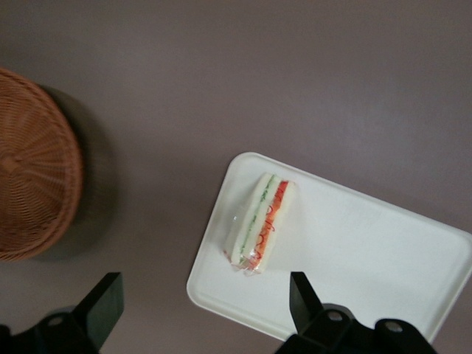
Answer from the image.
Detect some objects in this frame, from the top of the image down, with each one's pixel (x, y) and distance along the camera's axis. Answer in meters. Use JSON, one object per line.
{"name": "brown wicker basket", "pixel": [41, 169], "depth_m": 0.453}
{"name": "wrapped sandwich", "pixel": [251, 239], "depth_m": 0.366}
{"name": "white rectangular tray", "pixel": [372, 257], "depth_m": 0.421}

